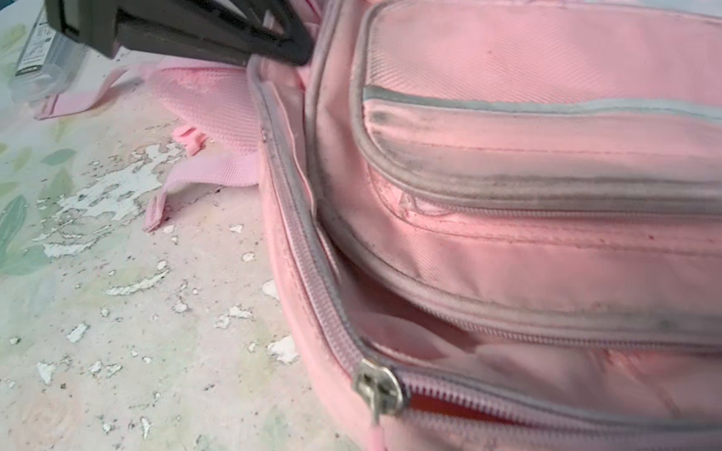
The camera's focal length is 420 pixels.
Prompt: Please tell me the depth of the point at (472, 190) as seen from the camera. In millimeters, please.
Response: Roughly 152 millimeters

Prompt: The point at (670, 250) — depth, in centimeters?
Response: Roughly 14.2 centimeters

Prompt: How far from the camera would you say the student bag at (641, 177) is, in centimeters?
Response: Roughly 15.2 centimeters

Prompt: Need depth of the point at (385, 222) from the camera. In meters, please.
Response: Roughly 0.156 meters

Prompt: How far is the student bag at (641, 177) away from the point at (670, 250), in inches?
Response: Roughly 1.0 inches

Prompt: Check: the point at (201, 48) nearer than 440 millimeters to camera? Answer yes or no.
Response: Yes

